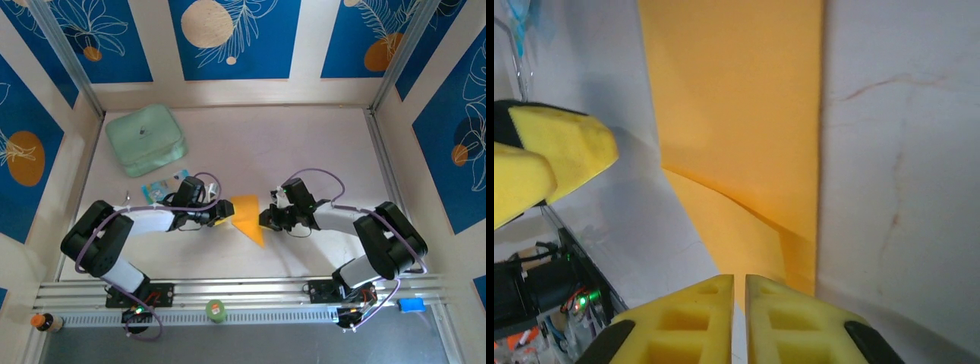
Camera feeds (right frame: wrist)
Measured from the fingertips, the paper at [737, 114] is 6 cm away.
